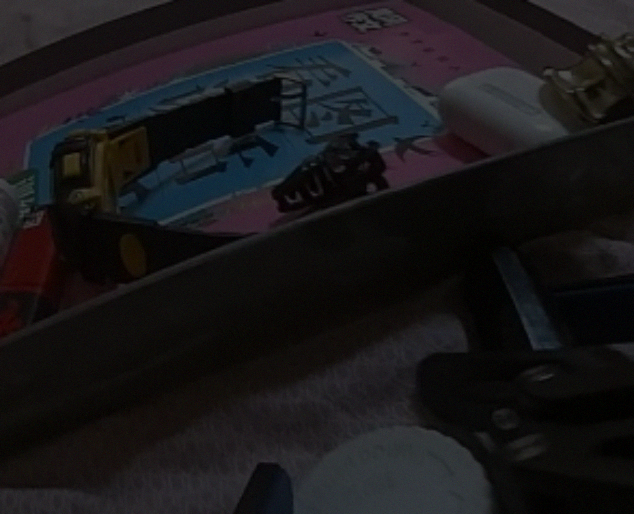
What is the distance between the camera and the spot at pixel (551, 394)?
82 mm
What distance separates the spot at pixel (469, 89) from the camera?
193 mm
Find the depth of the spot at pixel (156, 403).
146 mm
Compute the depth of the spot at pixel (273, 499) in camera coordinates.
99 mm
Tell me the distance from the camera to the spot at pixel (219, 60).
288 mm
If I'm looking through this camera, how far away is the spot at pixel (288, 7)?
319 mm
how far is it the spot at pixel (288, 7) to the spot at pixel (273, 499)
293 mm
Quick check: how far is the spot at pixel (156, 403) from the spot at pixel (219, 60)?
201 mm
